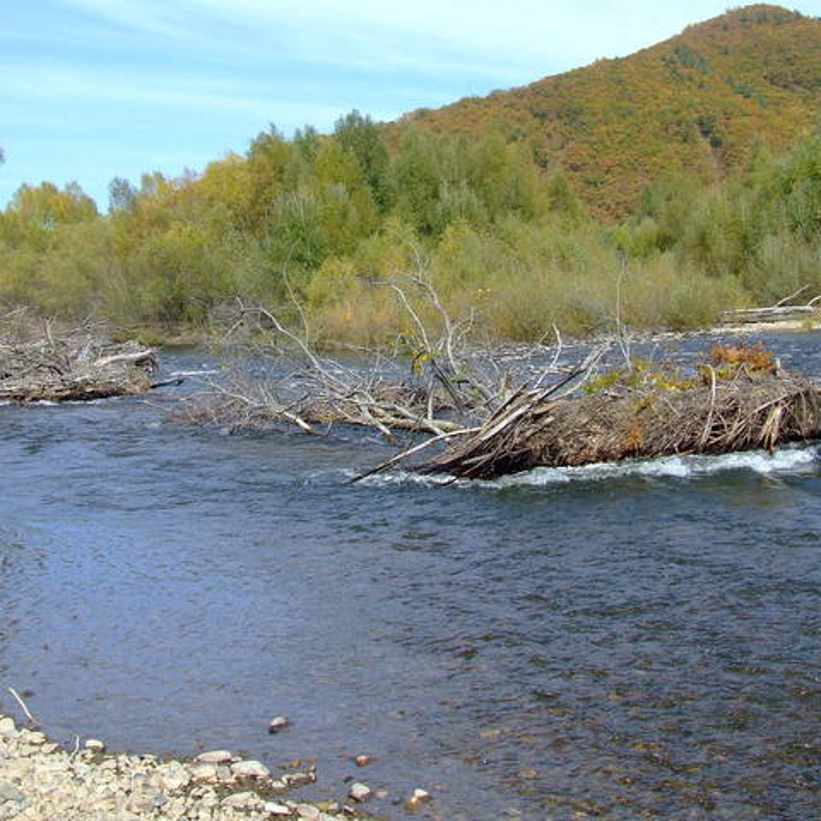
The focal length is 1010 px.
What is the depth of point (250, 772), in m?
4.879
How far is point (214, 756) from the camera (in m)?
5.035
